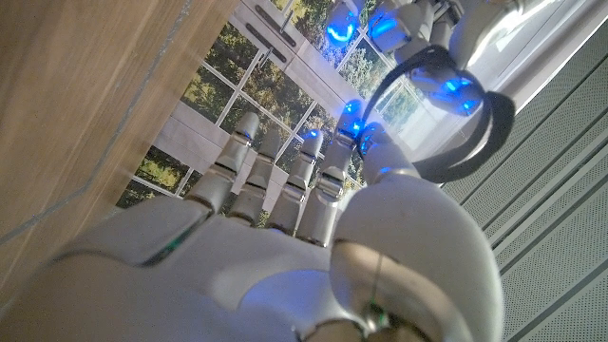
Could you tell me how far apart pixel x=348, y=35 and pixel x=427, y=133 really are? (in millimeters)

756 millimeters

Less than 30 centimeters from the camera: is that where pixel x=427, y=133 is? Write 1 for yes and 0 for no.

0

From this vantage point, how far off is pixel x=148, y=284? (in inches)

1.9 inches

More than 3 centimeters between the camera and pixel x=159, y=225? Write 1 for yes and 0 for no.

1

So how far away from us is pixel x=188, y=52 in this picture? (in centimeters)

42.5 centimeters

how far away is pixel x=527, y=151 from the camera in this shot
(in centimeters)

121.8 centimeters

